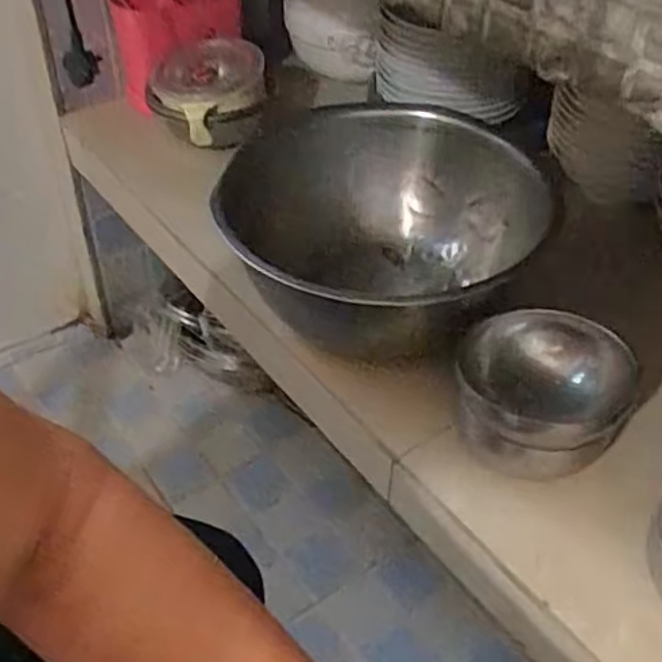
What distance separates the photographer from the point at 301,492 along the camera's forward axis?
101.4 centimetres

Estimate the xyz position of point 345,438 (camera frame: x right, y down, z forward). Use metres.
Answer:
(0.013, 0.091, 0.654)

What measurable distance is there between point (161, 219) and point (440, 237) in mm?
299

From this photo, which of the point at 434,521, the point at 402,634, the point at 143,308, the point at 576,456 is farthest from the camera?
the point at 143,308

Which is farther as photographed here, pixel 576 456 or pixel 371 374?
pixel 371 374

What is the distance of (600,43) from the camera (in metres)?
0.317

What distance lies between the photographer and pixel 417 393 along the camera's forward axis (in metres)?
0.597

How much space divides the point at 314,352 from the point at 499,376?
0.158 m

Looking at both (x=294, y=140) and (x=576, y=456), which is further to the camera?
(x=294, y=140)

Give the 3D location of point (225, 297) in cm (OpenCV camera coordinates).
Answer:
(-10.2, -3.3, 74.7)

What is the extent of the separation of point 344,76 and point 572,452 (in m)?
0.635

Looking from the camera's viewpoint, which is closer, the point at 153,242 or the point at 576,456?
the point at 576,456

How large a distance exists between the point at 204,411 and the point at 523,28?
2.830 feet

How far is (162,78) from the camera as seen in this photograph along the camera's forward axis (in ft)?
2.988

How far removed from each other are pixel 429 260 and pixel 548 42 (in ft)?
1.356

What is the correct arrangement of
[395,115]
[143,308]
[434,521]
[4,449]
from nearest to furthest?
[4,449] → [434,521] → [395,115] → [143,308]

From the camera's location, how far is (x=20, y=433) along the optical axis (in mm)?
354

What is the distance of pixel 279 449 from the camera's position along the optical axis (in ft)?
3.435

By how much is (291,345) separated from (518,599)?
277 mm

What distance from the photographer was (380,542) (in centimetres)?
94.8

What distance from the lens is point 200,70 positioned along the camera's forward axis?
90.5 cm

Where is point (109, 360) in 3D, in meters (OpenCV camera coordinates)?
(-0.349, 0.047, 1.216)

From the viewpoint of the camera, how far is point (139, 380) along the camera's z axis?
1.186 metres
